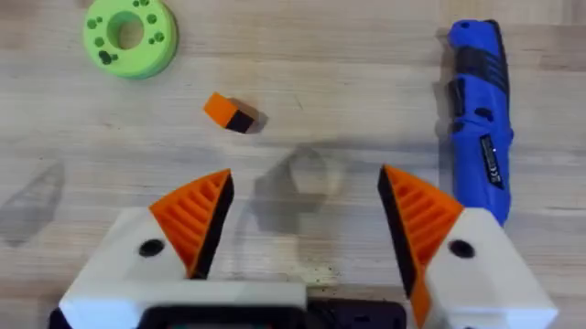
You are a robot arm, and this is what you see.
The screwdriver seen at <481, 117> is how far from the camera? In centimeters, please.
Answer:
30 cm or so.
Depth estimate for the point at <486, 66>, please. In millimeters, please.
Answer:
Looks like 306 mm.
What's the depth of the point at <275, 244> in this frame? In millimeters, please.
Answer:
Looks like 350 mm.
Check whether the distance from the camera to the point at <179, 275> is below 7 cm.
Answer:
No
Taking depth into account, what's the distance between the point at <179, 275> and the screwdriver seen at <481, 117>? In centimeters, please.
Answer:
I'd say 29 cm.
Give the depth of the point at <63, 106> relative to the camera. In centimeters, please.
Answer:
I'd say 35 cm.
